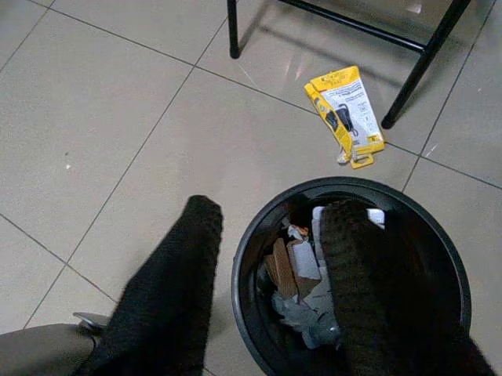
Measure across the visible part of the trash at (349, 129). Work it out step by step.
True span ≈ 20.5 cm
Edge pixels: (329, 72), (363, 166)
Span in the image = √((363 - 329)² + (166 - 72)²) = 100 px
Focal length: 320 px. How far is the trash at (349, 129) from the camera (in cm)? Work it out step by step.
Depth = focal length · true span / span in the image = 320 · 20.5 / 100 = 65.6 cm
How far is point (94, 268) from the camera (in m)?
0.669
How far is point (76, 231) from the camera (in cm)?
70.4
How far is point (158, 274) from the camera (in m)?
0.067
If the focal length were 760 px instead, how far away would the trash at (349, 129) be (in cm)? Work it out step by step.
Depth = focal length · true span / span in the image = 760 · 20.5 / 100 = 155.8 cm
